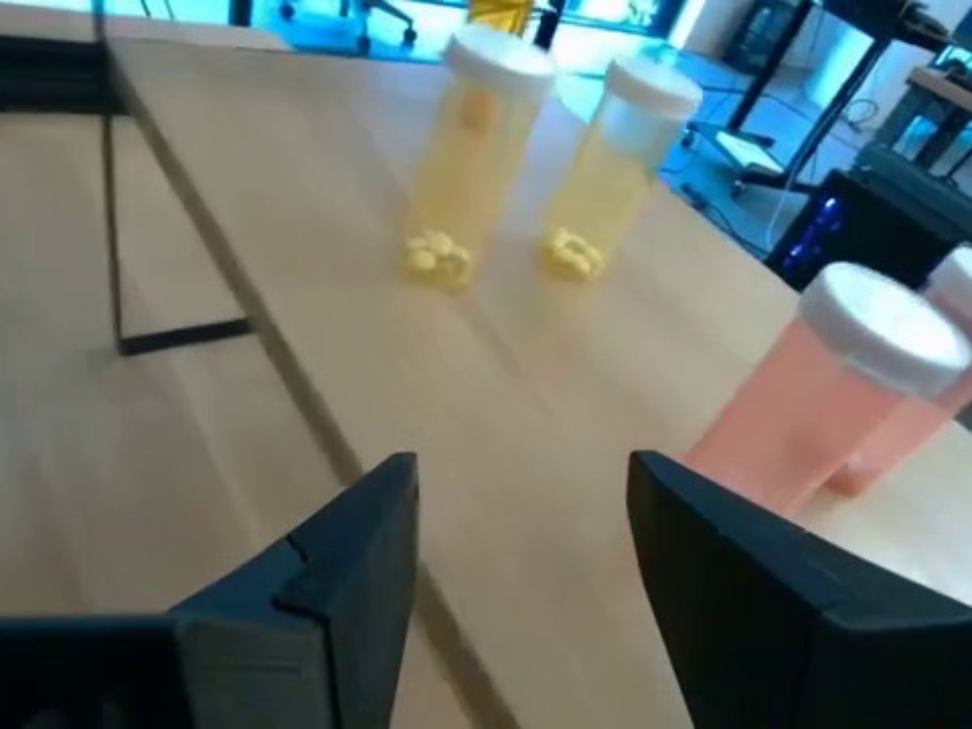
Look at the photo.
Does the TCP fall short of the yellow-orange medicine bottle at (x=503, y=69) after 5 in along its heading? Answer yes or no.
no
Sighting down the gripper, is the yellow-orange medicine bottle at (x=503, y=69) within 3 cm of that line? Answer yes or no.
no
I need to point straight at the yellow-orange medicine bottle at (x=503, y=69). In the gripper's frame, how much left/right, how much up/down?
left by 0.2 in and up by 2.6 in
